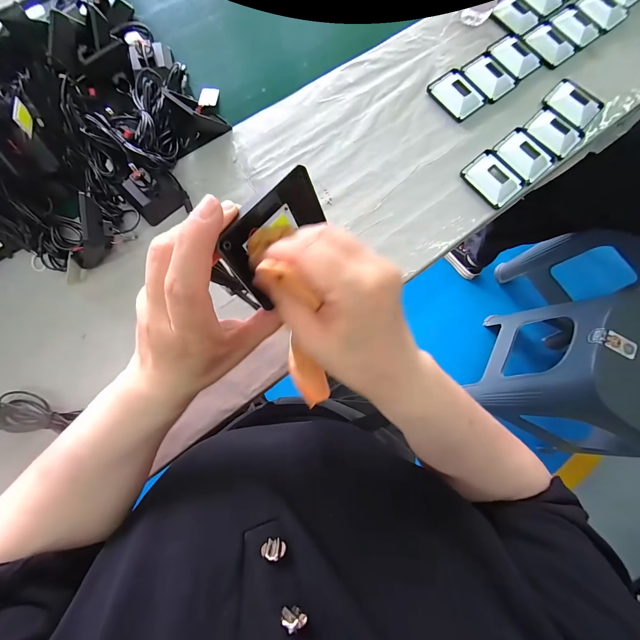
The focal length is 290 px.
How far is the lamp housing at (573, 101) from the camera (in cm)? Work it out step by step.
Edge pixels: (553, 89), (594, 118)
Actual size ≈ 7.9 cm
Apparent size = √((594 − 553)² + (118 − 89)²) = 50 px
Depth = focal length × actual size ÷ apparent size = 290 × 7.9 ÷ 50 = 45.8 cm
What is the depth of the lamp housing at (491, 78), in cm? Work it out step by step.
Edge pixels: (473, 60), (505, 94)
Actual size ≈ 7.4 cm
Apparent size = √((505 − 473)² + (94 − 60)²) = 47 px
Depth = focal length × actual size ÷ apparent size = 290 × 7.4 ÷ 47 = 45.7 cm
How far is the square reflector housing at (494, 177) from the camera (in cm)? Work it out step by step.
Edge pixels: (470, 162), (511, 200)
Actual size ≈ 8.0 cm
Apparent size = √((511 − 470)² + (200 − 162)²) = 56 px
Depth = focal length × actual size ÷ apparent size = 290 × 8.0 ÷ 56 = 41.4 cm
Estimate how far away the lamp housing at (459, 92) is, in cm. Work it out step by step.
Edge pixels: (438, 78), (472, 114)
Actual size ≈ 7.7 cm
Apparent size = √((472 − 438)² + (114 − 78)²) = 50 px
Depth = focal length × actual size ÷ apparent size = 290 × 7.7 ÷ 50 = 44.7 cm
